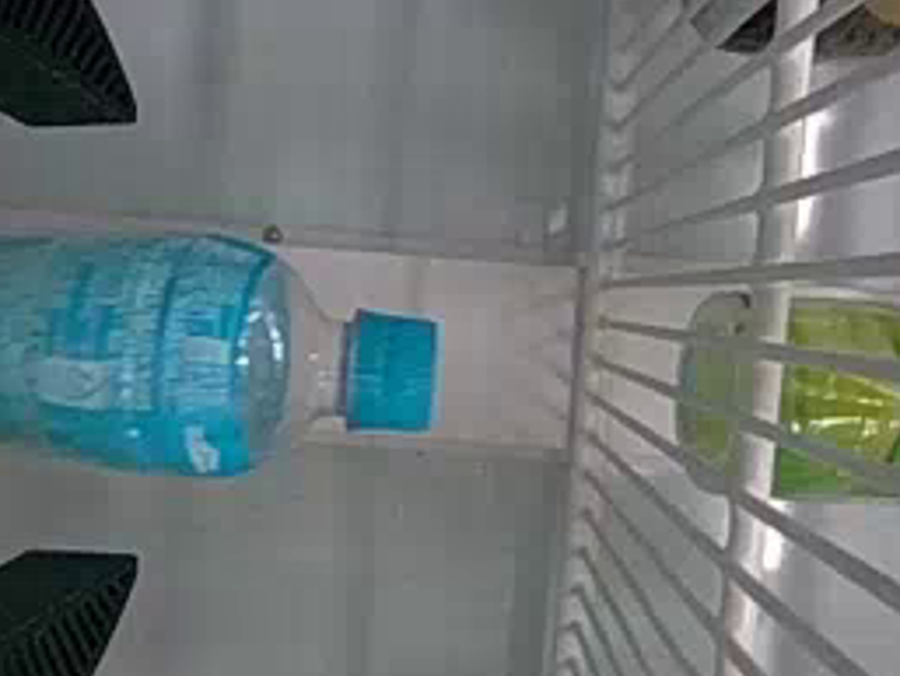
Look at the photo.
Prompt: To shift the view from the blue cap at x=393, y=341 toward the blue-capped bottle at x=148, y=355, should the camera pan left or right? Return JSON.
Response: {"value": "left"}

Prompt: If someone looked at this image through the back of the sheet, on which side of the blue cap at x=393, y=341 would they see the blue-capped bottle at x=148, y=355, right or left? Return JSON.
Response: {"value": "right"}

